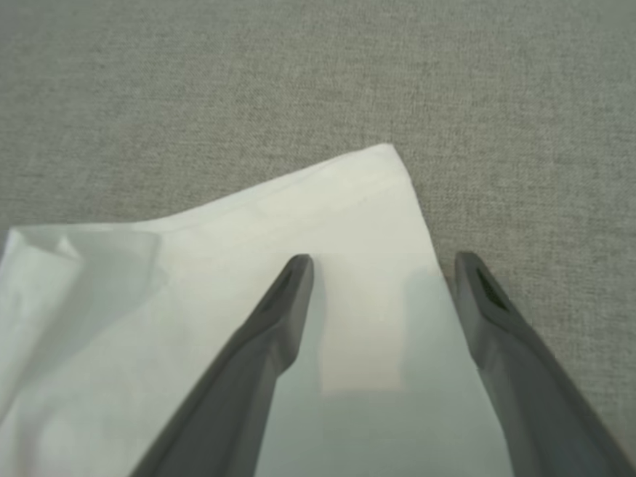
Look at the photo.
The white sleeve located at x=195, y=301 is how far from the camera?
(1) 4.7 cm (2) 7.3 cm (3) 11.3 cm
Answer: (3) 11.3 cm
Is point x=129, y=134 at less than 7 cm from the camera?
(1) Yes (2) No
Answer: (2) No
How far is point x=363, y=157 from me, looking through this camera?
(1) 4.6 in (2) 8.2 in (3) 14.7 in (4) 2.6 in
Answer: (1) 4.6 in
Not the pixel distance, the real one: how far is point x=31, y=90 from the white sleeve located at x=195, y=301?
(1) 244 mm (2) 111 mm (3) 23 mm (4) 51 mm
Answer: (2) 111 mm
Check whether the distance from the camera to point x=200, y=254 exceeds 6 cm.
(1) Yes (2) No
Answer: (1) Yes
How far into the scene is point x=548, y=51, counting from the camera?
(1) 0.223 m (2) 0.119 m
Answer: (2) 0.119 m
